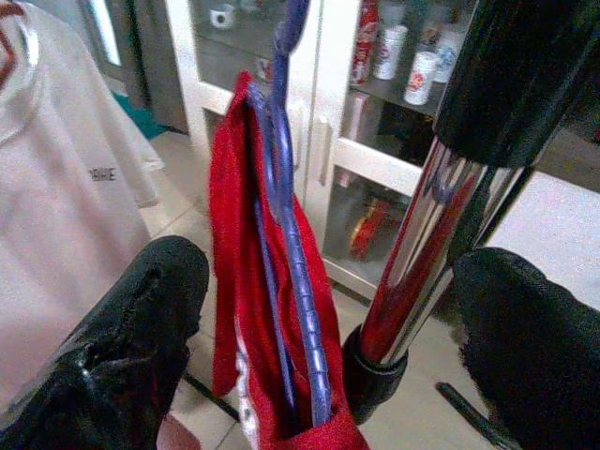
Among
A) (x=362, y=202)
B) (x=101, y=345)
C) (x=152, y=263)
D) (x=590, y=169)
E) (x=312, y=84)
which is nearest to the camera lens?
(x=101, y=345)

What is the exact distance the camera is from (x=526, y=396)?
0.238ft

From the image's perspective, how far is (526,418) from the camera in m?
0.072

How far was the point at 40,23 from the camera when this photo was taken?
33.4 centimetres

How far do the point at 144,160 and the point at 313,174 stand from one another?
1.410 ft

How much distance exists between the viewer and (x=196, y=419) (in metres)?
0.871

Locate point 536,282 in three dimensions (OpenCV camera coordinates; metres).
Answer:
(0.050, 0.013, 0.079)

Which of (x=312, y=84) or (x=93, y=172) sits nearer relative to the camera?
(x=93, y=172)

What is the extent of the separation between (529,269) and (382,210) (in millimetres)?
880

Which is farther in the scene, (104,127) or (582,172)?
(582,172)

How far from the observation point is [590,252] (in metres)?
0.621

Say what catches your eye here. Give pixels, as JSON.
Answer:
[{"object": "hanger", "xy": [290, 234]}]

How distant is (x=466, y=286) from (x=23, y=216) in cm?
33.0

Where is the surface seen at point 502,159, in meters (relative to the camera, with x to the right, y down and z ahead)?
(0.056, -0.017, 0.105)

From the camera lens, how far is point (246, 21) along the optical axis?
91.5 centimetres

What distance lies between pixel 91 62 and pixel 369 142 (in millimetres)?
528

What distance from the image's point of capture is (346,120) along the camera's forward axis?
77.2 cm

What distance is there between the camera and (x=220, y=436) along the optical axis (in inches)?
33.43
